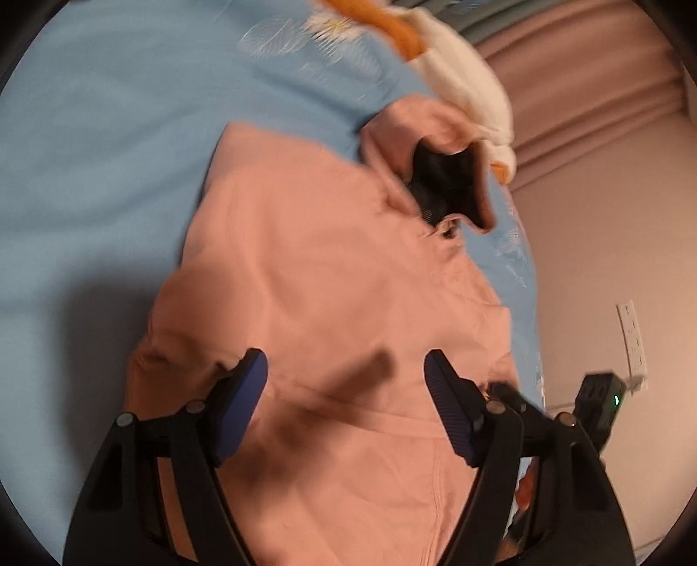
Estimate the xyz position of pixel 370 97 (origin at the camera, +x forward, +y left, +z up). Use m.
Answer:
(0.245, -0.026, 0.211)

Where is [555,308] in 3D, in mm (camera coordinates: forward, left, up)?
(916, -903, -90)

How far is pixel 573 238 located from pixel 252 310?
1360mm

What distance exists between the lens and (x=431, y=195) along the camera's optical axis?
0.29m

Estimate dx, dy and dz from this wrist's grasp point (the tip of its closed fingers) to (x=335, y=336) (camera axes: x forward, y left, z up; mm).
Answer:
(7, 6, 10)

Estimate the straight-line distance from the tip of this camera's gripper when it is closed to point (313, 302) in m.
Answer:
0.03

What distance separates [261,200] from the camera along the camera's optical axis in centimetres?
13.3

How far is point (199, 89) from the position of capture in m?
0.14

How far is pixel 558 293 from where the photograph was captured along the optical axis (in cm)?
91.8

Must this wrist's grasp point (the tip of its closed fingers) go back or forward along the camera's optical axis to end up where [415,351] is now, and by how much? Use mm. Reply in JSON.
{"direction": "forward", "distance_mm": 41}

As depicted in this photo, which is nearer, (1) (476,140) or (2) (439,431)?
(2) (439,431)

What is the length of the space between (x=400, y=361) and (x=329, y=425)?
0.06 m

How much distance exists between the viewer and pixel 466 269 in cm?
29.5

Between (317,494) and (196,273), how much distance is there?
4.58 inches

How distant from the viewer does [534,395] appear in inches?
18.31

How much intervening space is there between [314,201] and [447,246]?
17.3 cm

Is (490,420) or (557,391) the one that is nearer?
(490,420)

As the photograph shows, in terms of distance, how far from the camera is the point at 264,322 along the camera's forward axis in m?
0.12

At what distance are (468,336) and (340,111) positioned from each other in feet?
0.85

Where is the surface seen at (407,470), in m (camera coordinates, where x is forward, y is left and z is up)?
(0.144, -0.040, -0.120)

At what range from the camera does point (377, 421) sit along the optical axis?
13.6 centimetres

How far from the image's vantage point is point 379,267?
17.5 cm

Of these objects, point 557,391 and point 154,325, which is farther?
point 557,391

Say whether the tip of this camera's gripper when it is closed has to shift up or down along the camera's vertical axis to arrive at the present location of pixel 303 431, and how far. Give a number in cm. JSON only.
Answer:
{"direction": "down", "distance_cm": 3.3}

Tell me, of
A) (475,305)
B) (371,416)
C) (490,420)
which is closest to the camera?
(490,420)

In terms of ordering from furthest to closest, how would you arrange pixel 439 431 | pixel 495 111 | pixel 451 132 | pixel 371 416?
1. pixel 495 111
2. pixel 451 132
3. pixel 439 431
4. pixel 371 416

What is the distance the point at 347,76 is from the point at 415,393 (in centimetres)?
30.8
